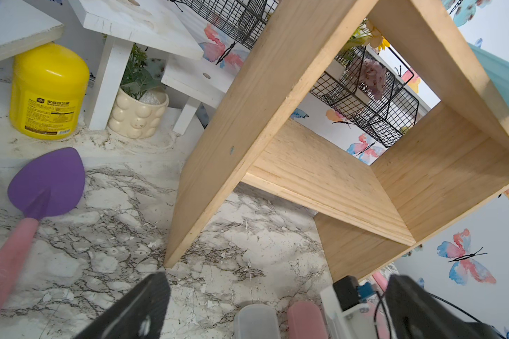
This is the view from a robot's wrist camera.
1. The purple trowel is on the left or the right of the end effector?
That's left.
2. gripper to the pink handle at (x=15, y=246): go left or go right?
Left for the pink handle at (x=15, y=246).
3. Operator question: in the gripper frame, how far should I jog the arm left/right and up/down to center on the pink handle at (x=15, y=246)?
It's 11.0 inches to the left and 4.2 inches down in the gripper's frame.
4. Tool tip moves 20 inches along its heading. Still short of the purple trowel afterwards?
no
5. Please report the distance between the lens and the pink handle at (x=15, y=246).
Close to 9.8 inches.
